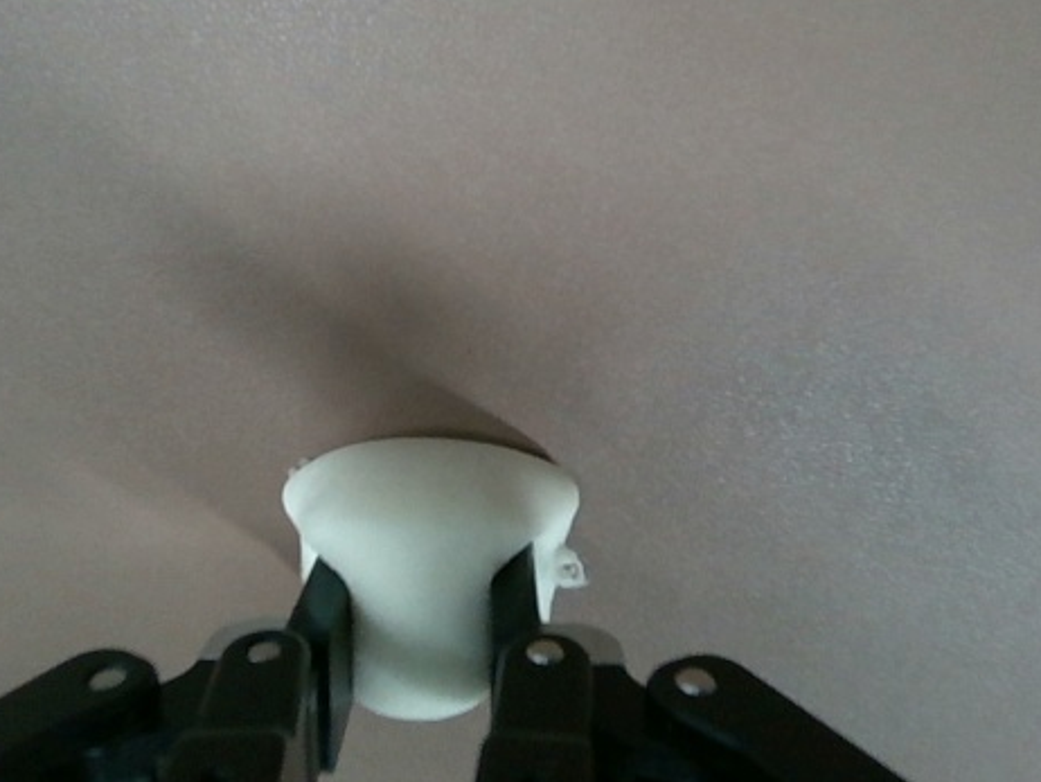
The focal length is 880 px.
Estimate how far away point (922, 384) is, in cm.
17.3
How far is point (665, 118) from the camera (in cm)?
16.0
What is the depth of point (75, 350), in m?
0.164
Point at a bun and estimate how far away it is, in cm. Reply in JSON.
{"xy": [424, 580], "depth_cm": 13.9}
